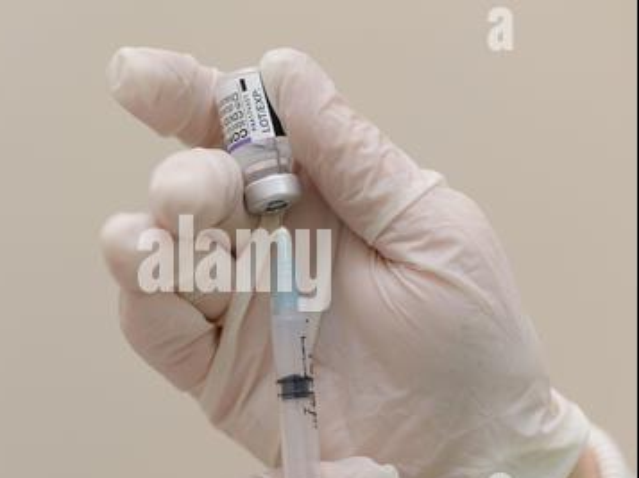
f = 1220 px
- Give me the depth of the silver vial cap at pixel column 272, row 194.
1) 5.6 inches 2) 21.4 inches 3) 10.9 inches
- 3)
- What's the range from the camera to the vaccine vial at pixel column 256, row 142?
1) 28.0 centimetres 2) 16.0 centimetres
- 1)
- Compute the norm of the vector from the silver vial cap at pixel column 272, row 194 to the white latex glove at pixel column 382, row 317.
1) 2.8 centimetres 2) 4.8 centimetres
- 2)
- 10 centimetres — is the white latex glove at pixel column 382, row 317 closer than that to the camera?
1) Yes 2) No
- 2)
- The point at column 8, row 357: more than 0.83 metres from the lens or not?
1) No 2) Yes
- 1)
